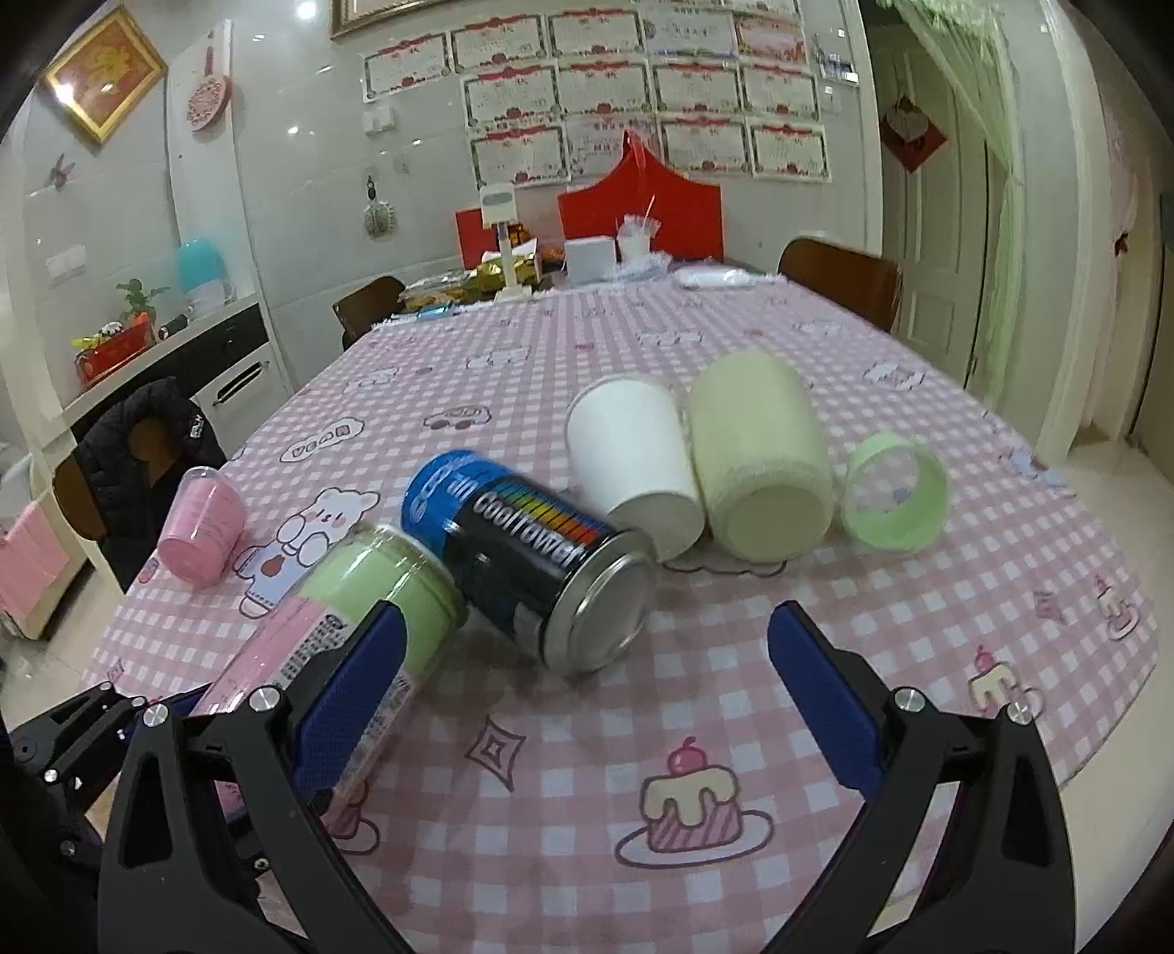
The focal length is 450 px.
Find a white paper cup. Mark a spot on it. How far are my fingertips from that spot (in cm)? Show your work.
Where the fingertips would meet: pixel (588, 603), depth ≈ 12.9 cm
White paper cup: pixel (635, 470), depth ≈ 20.8 cm
Forward = object depth - fingertip depth = 20.8 - 12.9 = 7.9 cm
Right of the fingertips ≈ 2.2 cm
Down from the fingertips ≈ -4.0 cm
Distance = √(forward² + right² + down²) = √(7.9² + 2.2² + (-4.0)²) = 9.1 cm
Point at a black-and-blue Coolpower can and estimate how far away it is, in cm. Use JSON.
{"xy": [529, 558], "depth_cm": 15.8}
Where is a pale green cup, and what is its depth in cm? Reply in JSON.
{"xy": [760, 470], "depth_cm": 18.4}
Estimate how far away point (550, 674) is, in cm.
18.2
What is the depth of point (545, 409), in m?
0.393
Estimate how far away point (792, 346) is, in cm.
46.6
